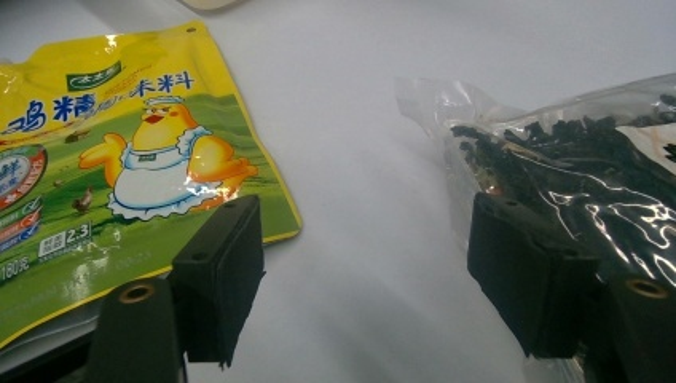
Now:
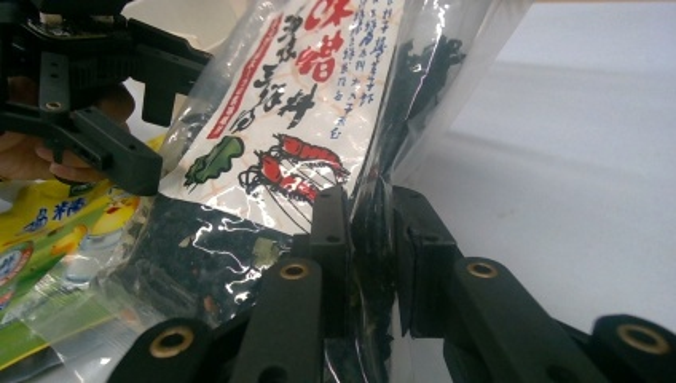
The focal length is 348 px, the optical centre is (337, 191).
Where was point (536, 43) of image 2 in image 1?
out of view
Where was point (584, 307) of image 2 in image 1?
out of view
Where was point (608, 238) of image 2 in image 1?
out of view
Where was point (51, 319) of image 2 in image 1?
[113, 257]
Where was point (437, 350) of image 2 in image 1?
hidden
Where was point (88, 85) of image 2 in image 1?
out of view
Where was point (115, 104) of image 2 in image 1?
out of view
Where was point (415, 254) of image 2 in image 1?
on the gripper
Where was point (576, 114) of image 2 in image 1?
out of view
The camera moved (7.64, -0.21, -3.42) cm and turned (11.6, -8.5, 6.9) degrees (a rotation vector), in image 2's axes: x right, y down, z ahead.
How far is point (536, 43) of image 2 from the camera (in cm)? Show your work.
In image 1: out of view, so can't triangulate
Depth by eye ≈ 27.2 cm
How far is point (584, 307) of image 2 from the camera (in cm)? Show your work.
In image 1: out of view, so can't triangulate
Depth by eye ≈ 12.7 cm
